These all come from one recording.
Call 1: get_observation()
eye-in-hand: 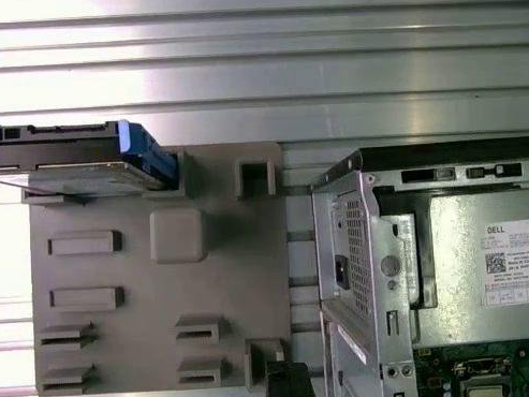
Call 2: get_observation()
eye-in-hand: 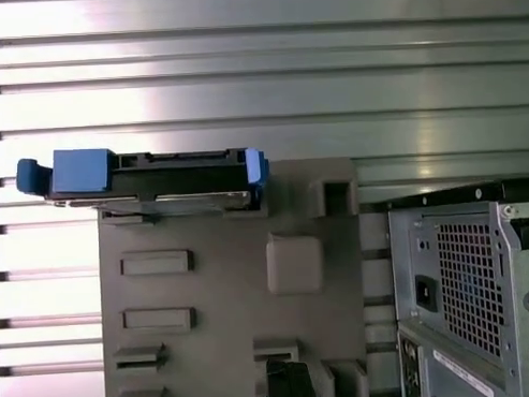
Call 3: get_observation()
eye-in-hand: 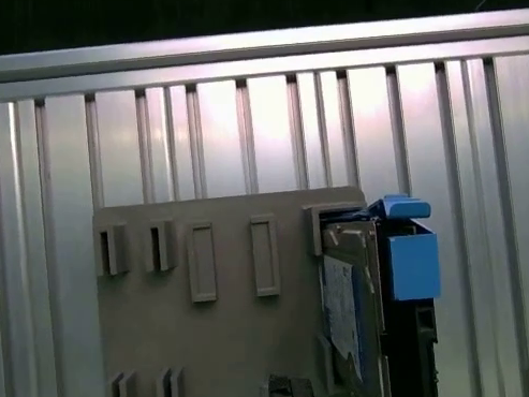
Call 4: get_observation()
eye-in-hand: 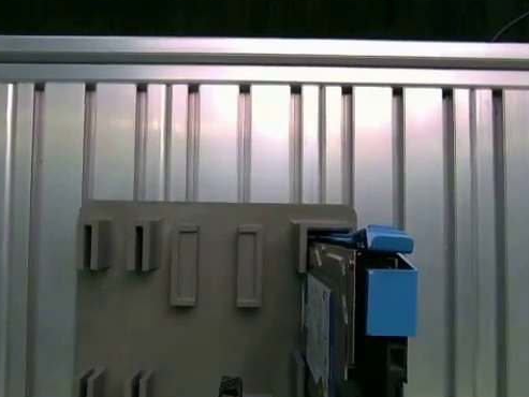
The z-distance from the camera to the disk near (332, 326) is 7.9 inches.
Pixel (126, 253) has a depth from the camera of 12.2 inches.
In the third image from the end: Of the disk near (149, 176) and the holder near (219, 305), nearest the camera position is the disk.
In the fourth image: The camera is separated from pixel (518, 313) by 12.7 inches.
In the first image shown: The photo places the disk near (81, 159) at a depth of 8.5 inches.
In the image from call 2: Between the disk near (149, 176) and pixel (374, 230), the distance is 8.6 inches.
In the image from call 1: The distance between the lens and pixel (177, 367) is 13.9 inches.
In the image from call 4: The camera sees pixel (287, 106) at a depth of 13.0 inches.
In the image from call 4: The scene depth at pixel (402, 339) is 6.6 inches.
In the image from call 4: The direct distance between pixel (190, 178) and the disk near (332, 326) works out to 6.7 inches.
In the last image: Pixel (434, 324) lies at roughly 12.6 inches from the camera.
